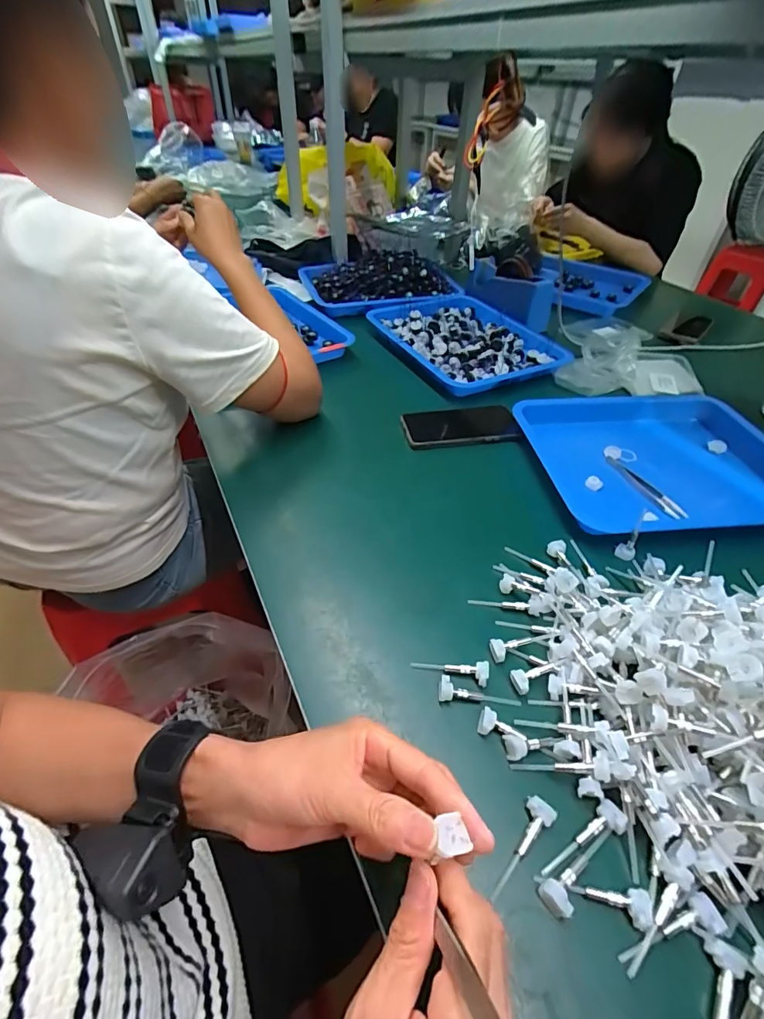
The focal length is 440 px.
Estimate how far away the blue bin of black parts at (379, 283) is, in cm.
97.6
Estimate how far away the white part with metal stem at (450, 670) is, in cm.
36.7
